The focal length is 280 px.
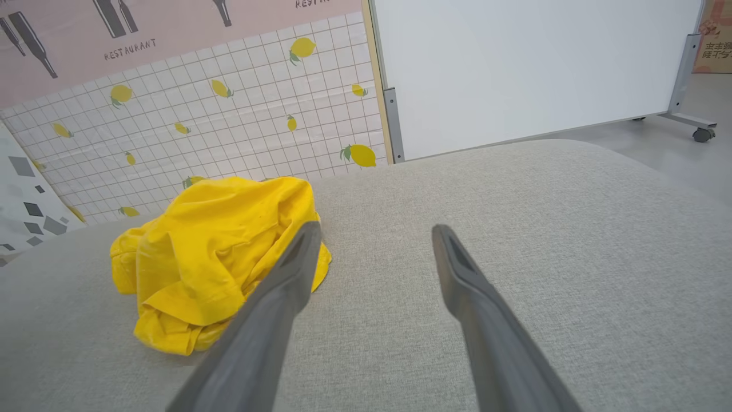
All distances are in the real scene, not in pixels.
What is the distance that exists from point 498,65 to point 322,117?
652 millimetres

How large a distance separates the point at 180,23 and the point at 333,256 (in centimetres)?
87.0

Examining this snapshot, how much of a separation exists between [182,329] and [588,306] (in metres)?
0.30

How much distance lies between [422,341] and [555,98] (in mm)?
1200

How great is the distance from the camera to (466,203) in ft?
1.05

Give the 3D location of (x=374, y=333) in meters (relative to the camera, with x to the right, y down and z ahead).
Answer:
(0.006, 0.093, 0.204)

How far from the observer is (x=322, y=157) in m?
0.96

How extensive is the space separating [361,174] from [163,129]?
809 mm

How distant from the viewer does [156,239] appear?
0.21 metres

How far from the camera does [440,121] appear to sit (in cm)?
108.7

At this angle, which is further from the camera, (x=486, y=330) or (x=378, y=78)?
(x=378, y=78)

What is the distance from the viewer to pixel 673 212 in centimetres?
26.2

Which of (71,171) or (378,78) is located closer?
(378,78)

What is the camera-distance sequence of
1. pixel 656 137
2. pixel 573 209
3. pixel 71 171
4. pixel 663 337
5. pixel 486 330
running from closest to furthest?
pixel 486 330, pixel 663 337, pixel 573 209, pixel 71 171, pixel 656 137

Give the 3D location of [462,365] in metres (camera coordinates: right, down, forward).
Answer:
(0.061, 0.102, 0.178)

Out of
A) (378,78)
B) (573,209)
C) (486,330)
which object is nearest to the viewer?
(486,330)

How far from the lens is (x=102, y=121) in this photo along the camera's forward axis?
87.7cm

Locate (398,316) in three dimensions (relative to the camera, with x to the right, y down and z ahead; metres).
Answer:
(0.024, 0.084, 0.213)

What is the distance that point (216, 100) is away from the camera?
0.86 meters

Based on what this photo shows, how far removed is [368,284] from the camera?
243mm

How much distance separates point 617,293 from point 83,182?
1.45 metres

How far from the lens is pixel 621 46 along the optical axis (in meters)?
0.97
